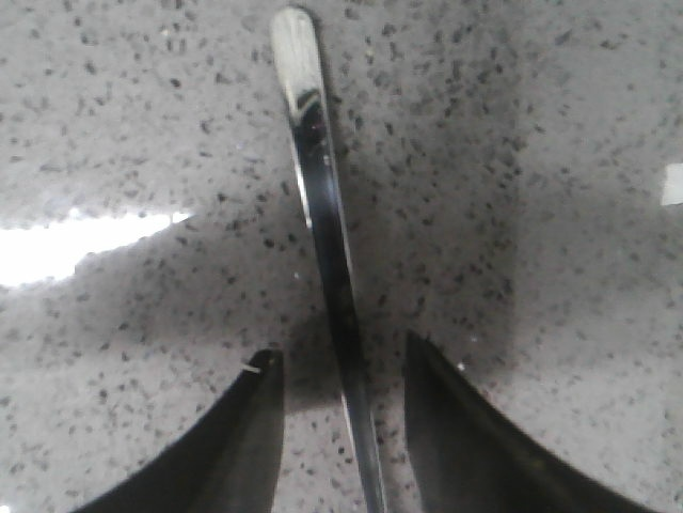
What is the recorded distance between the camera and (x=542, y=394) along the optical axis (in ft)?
0.467

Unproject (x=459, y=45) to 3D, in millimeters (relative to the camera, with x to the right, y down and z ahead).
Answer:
(26, -43, 113)

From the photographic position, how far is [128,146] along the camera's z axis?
111 mm

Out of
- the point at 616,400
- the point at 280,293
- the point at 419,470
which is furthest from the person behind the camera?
the point at 616,400

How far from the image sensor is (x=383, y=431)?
13.9cm

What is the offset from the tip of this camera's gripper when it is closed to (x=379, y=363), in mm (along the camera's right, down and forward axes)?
(7, -2, 17)

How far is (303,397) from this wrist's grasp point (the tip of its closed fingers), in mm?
21

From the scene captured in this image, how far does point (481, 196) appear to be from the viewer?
12.4 centimetres

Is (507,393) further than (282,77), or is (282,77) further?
(507,393)

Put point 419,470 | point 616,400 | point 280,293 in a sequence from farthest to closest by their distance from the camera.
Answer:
point 616,400, point 280,293, point 419,470

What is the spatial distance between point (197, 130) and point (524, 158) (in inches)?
2.91

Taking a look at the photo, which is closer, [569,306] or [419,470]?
[419,470]

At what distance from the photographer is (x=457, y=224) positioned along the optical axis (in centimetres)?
12.5

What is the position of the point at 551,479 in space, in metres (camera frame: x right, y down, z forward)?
(0.027, 0.029, 0.066)

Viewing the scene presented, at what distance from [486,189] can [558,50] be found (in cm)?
3.3

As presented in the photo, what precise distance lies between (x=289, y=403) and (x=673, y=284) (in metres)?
0.104

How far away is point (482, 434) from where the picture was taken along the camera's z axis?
0.078m

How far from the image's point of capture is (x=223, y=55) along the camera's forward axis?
108mm

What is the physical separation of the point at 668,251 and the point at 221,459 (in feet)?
0.395

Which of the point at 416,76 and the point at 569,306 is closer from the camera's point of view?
the point at 416,76

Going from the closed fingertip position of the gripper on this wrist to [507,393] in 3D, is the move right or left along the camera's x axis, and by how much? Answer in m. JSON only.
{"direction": "right", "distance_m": 0.042}

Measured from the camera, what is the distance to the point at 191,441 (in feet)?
0.257

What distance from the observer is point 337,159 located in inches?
4.59

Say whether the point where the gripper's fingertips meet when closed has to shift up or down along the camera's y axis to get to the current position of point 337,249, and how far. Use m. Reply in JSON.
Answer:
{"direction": "up", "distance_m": 0.031}

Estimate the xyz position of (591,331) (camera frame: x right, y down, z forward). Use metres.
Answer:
(0.066, 0.023, 0.139)

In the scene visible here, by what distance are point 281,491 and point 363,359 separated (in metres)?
0.044

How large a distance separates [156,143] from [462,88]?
6.7cm
